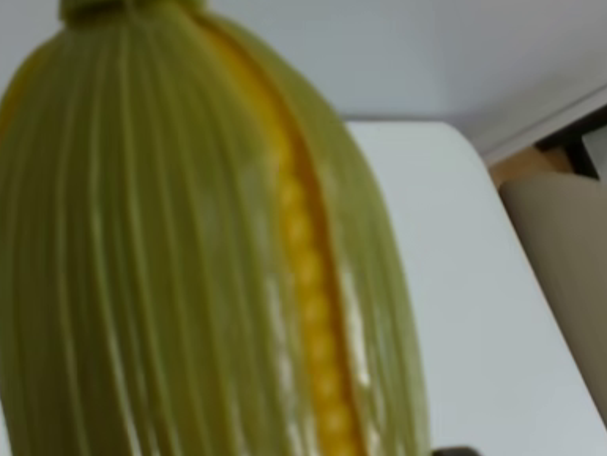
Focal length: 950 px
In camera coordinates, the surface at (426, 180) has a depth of 46.9cm.
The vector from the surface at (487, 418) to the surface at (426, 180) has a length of 12.0cm.
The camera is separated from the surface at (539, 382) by 45.4cm.
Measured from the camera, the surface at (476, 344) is 43.6cm away.
